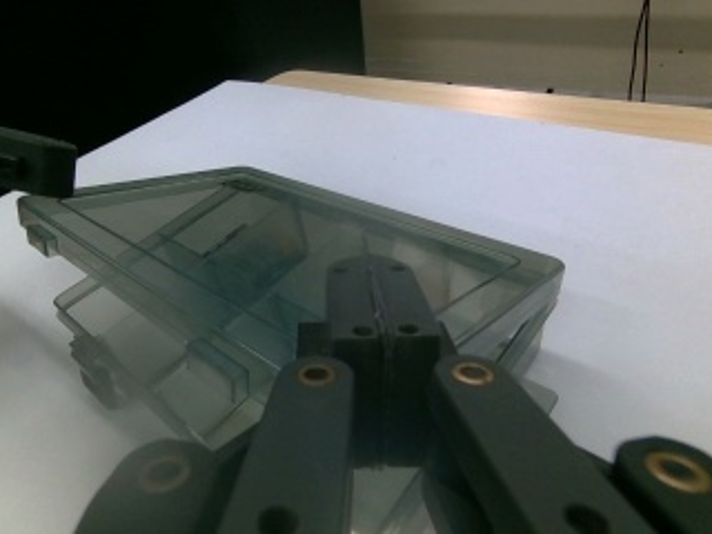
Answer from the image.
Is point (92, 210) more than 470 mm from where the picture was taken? Nope.
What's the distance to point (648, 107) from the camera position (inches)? Roughly 16.3 in.
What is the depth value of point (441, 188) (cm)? Roughly 32.7 cm.
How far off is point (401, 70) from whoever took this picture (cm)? Roughly 163.5 cm.
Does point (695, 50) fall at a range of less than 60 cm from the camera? Nope.
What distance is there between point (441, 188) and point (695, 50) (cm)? Roughly 127.2 cm.
